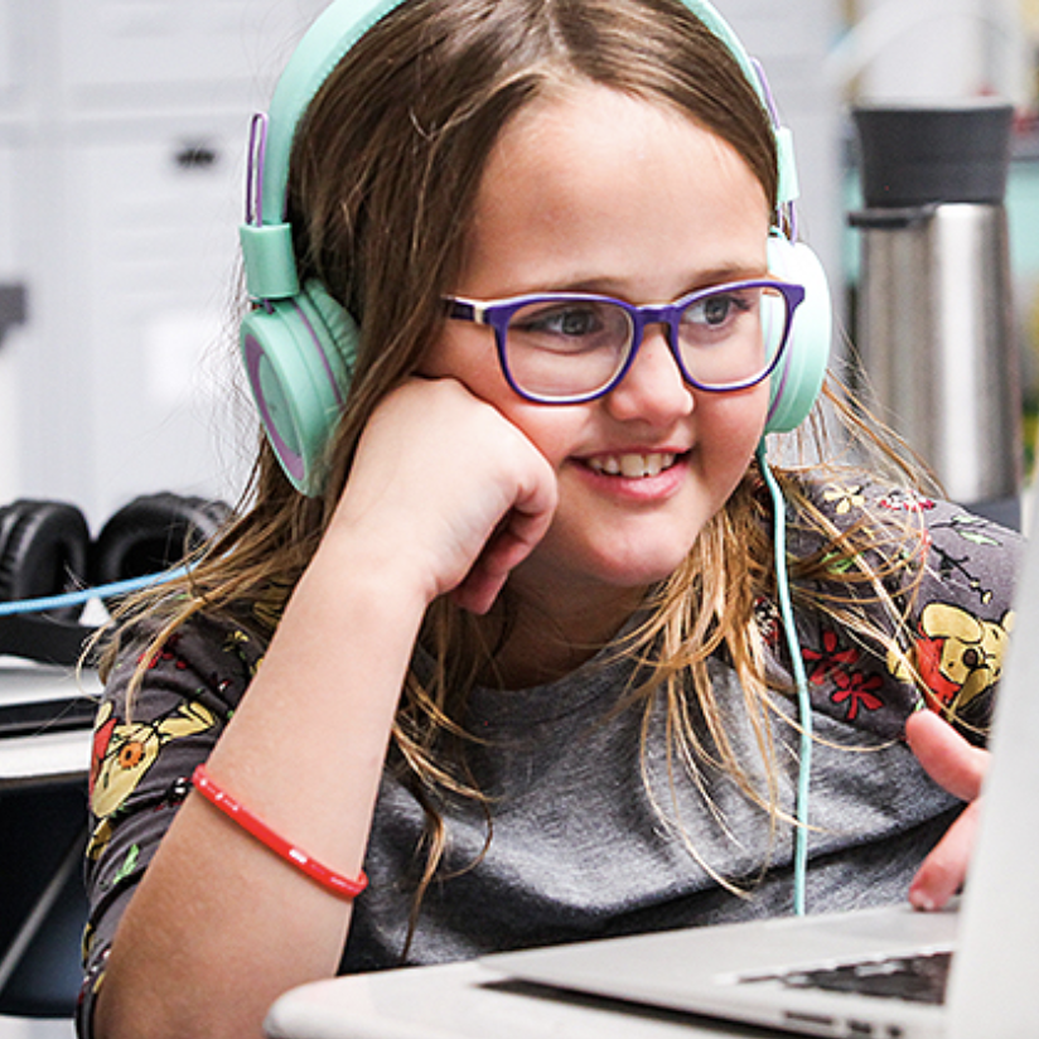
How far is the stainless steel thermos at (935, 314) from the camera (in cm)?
193.0
